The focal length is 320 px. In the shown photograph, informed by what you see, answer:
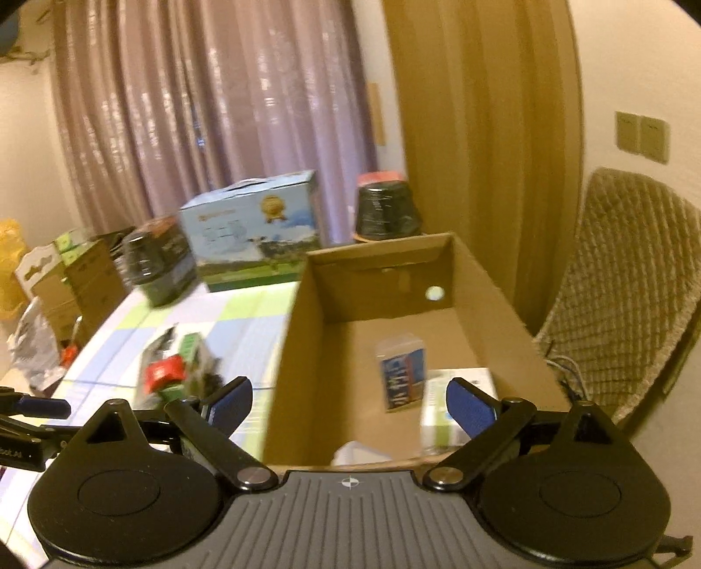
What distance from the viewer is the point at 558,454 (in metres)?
0.056

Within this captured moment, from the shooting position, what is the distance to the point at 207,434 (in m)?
0.069

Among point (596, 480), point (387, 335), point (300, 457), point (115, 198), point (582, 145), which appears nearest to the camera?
point (596, 480)

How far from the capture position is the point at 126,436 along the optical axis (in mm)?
61

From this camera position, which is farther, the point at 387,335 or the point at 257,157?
the point at 257,157

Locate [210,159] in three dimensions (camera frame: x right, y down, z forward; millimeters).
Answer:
(-646, -680, 1361)

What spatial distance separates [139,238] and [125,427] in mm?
673

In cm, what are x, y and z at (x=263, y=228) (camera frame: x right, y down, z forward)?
(-15.8, -14.1, 60.2)

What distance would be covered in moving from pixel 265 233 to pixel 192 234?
0.523ft

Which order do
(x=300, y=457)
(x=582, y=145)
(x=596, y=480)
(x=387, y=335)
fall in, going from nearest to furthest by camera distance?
(x=596, y=480) → (x=300, y=457) → (x=387, y=335) → (x=582, y=145)

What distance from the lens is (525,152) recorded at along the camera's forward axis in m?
0.655

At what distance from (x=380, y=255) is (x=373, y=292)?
0.201ft

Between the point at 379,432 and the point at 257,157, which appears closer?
the point at 379,432

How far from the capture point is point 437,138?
0.655 m

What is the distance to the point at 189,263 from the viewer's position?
0.719 m

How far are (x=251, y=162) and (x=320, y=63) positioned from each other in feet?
1.886

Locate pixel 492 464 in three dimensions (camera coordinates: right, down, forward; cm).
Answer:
(3.2, 3.6, 6.1)

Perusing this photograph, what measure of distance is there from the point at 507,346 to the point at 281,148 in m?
1.415

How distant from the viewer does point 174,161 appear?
1.371 meters

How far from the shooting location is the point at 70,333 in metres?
1.015

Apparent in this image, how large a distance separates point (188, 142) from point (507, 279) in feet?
4.909

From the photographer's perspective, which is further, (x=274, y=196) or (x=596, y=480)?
(x=274, y=196)

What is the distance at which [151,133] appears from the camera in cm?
128.1
